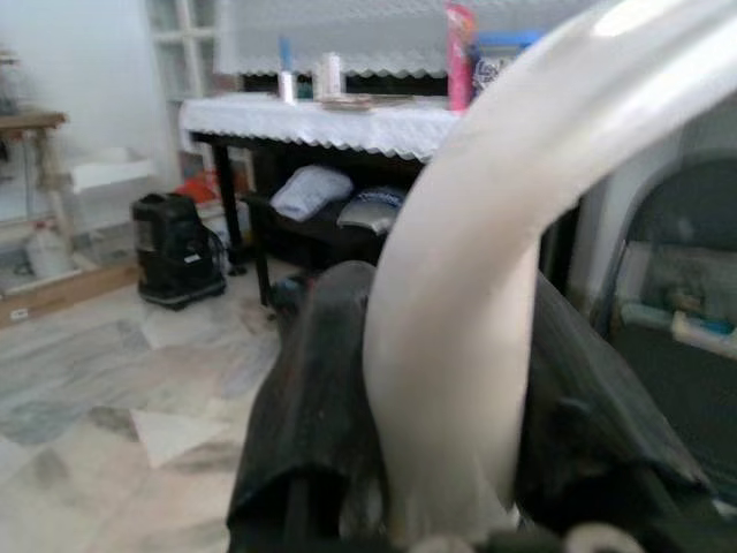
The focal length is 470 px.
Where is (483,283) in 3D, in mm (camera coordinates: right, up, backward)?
(19, -3, -78)

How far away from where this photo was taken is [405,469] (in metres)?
0.067

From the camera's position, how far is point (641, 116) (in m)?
0.070

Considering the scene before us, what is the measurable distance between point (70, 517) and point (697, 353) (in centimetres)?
119.1

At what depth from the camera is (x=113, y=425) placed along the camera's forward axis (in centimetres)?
111.6

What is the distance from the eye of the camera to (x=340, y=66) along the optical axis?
1.312 m

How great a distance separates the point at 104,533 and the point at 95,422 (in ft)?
1.080

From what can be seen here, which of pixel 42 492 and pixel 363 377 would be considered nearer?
pixel 363 377

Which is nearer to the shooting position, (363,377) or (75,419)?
(363,377)

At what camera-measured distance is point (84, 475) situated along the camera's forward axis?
0.986 metres

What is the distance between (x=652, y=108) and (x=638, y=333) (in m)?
0.893

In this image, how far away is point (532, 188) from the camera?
0.074 metres

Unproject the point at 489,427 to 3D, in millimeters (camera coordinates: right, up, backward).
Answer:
(18, -24, -71)

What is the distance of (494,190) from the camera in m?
0.074

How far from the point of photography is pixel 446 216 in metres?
0.077

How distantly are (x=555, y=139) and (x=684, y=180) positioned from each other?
2.914ft

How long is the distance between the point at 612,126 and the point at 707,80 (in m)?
0.014

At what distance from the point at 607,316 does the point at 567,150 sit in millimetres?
869

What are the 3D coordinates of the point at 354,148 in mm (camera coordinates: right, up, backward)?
(-36, 308, -1195)

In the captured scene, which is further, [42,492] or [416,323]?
[42,492]

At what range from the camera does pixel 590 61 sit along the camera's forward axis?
69mm
